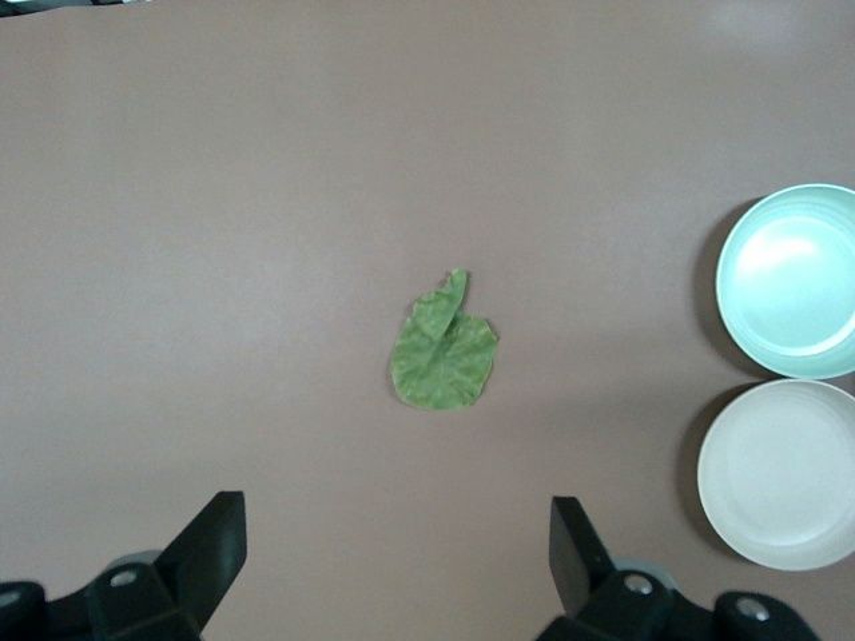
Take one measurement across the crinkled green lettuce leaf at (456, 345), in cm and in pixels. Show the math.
Real size ≈ 10.1 cm
Edges: (404, 323), (492, 361)
Size in the image = √((492 − 404)² + (361 − 323)²) = 96 px
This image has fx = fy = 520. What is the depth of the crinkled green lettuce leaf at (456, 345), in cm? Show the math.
Distance from the camera = focal length × real size ÷ size in the image = 520 × 10.1 ÷ 96 = 54.7 cm
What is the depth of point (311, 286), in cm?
54.8
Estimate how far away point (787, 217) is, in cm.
53.6
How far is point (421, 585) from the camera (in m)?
0.553
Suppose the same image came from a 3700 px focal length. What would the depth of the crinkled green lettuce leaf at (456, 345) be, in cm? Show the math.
Distance from the camera = focal length × real size ÷ size in the image = 3700 × 10.1 ÷ 96 = 389.3 cm
